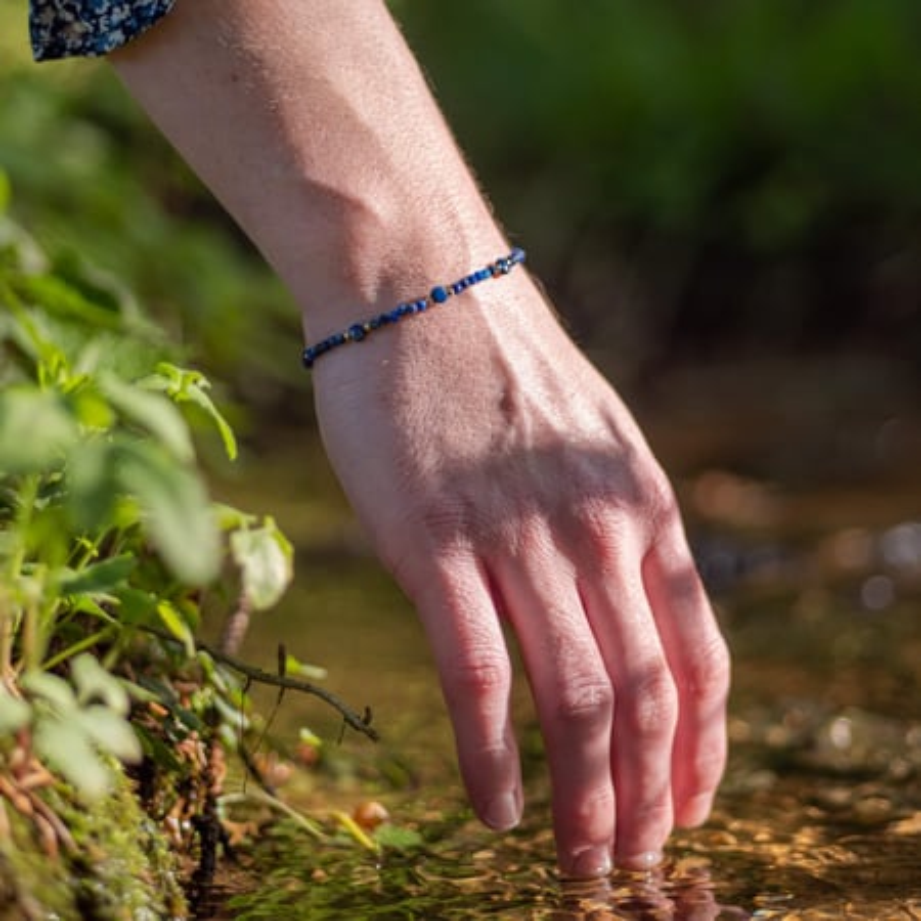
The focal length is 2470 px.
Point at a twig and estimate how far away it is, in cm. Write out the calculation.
Location: (281, 682)
Endpoints: (144, 627), (379, 733)
Size in the image = √((379 - 144)² + (733 - 627)²) = 258 px
Physical size ≈ 6.6 cm
Distance from the camera = focal length · physical size / size in the image = 2470 · 6.6 / 258 = 63.2 cm
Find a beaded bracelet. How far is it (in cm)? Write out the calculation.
Location: (412, 305)
Endpoints: (301, 357), (522, 254)
Size in the image = √((522 - 301)² + (357 - 254)²) = 244 px
Physical size ≈ 6.3 cm
Distance from the camera = focal length · physical size / size in the image = 2470 · 6.3 / 244 = 63.8 cm
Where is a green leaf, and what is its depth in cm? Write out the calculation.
Location: (172, 512)
Endpoints: (138, 445), (209, 580)
Size in the image = √((209 - 138)² + (580 - 445)²) = 153 px
Physical size ≈ 3.1 cm
Distance from the camera = focal length · physical size / size in the image = 2470 · 3.1 / 153 = 50.0 cm
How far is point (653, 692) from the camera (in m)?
0.633
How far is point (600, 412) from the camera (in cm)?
65.4
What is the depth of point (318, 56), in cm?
64.4
